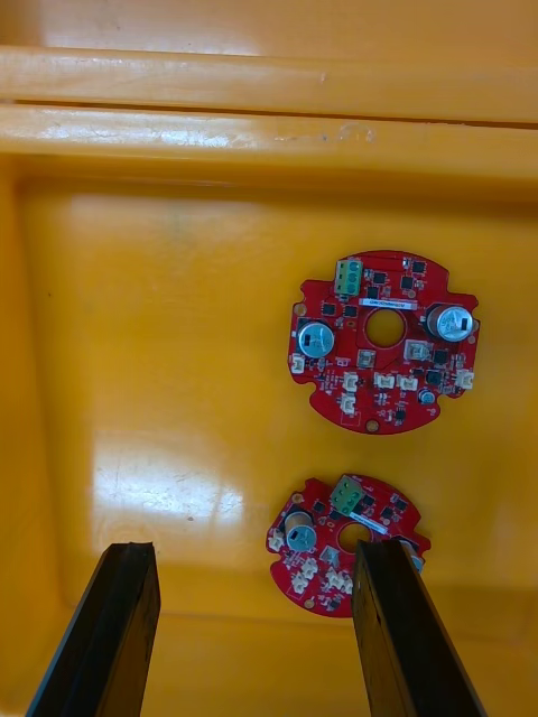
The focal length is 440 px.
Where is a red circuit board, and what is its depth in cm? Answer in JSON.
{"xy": [451, 370], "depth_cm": 21.7}
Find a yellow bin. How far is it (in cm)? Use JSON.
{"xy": [161, 213], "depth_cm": 21.3}
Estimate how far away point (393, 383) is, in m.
0.219
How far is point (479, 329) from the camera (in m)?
0.220
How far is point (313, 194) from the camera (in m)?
0.207
